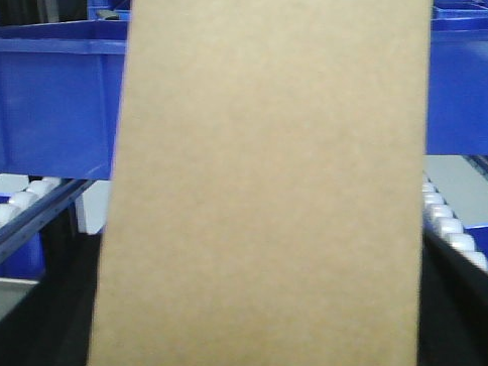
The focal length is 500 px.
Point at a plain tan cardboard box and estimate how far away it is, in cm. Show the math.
Location: (261, 252)
Edge pixels: (119, 137), (422, 150)
Apparent size = sqrt((422 - 119)^2 + (150 - 137)^2) = 303 px
Real size: about 4.7 cm
Distance from the camera = focal length * real size / apparent size = 500 * 4.7 / 303 = 7.8 cm
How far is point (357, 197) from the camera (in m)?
0.076
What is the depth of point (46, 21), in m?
0.947
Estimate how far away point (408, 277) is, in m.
0.075
